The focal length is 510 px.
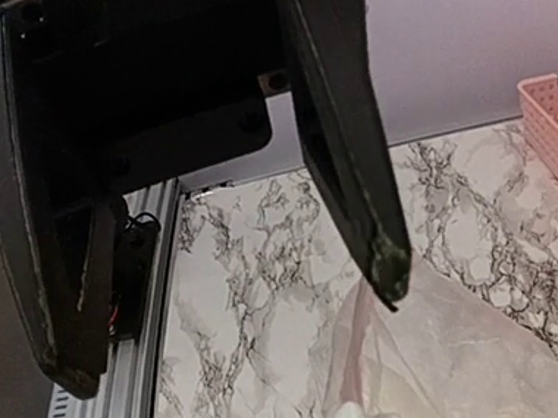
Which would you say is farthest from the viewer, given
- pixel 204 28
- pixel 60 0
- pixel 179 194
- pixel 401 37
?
pixel 179 194

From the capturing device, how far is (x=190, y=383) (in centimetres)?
49.6

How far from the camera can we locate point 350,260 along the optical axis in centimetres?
56.3

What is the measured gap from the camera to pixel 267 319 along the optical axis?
533mm

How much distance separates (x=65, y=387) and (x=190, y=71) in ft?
0.281

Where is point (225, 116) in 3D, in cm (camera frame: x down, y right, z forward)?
(-2.5, -1.4, 13.4)

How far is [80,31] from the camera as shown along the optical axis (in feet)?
0.350

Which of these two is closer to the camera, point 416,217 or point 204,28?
point 204,28

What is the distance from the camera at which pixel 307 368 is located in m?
0.473

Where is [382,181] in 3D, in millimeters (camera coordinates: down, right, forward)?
(-4, 16, 75)

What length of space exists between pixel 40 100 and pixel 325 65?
0.194 ft

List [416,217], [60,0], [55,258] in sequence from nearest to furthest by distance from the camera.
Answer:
[55,258] < [60,0] < [416,217]

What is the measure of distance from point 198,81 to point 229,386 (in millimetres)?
409

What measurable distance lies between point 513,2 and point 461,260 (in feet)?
1.329

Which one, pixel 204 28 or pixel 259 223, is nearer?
pixel 204 28

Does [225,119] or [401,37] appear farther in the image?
[401,37]

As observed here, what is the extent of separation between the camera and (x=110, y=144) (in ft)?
0.427

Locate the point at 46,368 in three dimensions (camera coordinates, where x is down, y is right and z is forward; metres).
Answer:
(0.023, -0.035, 0.067)

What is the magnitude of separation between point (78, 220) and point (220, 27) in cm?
5.9

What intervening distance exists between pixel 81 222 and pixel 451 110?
72.2cm

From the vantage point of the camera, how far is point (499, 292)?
1.536ft

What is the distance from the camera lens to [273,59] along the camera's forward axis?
13.5 centimetres

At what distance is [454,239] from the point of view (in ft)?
1.767
